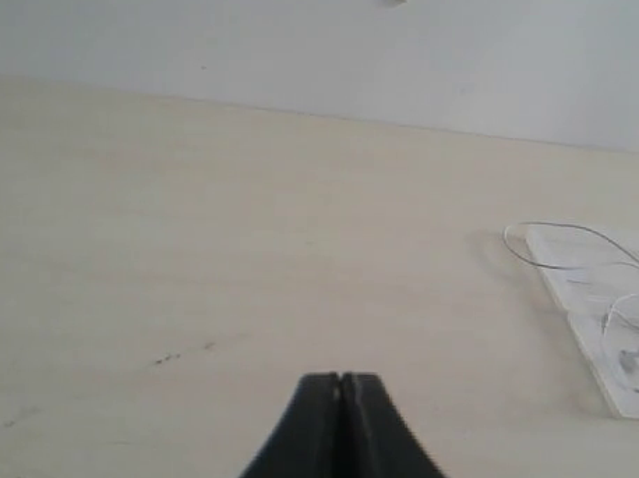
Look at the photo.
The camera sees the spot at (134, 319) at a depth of 39 cm.
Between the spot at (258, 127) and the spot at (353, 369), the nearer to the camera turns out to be the spot at (353, 369).
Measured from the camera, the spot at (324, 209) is 53 cm away.
